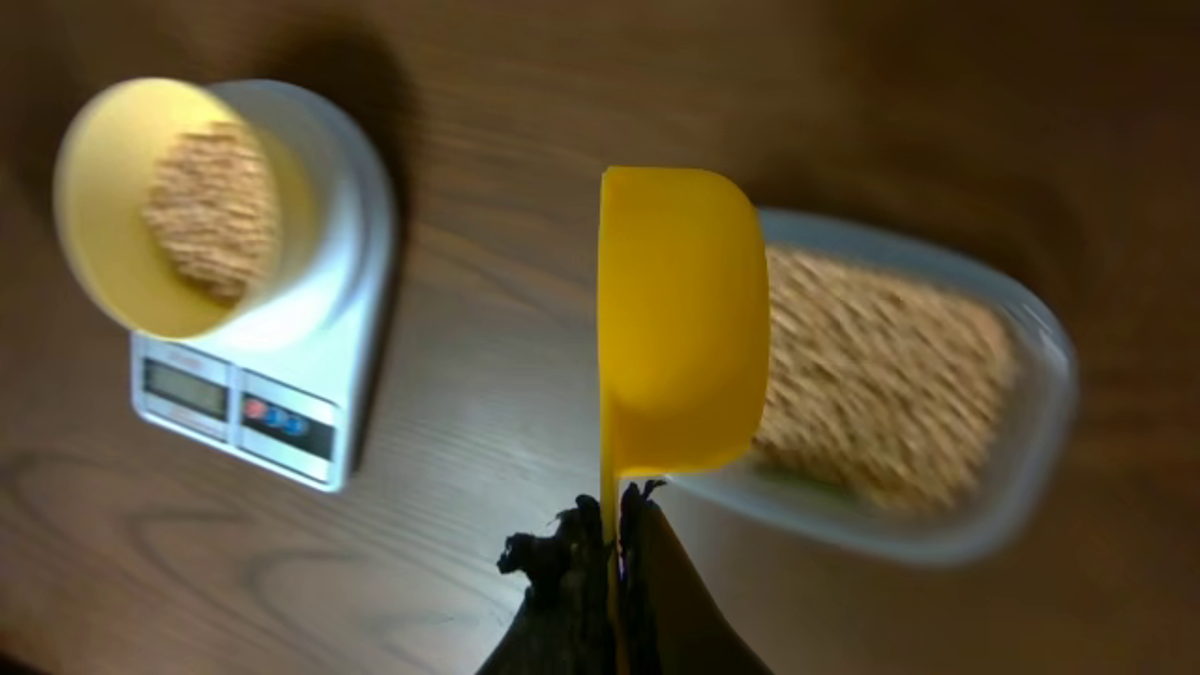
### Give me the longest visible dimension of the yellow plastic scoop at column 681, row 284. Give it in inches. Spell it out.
two inches

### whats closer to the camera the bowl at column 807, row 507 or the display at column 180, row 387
the bowl

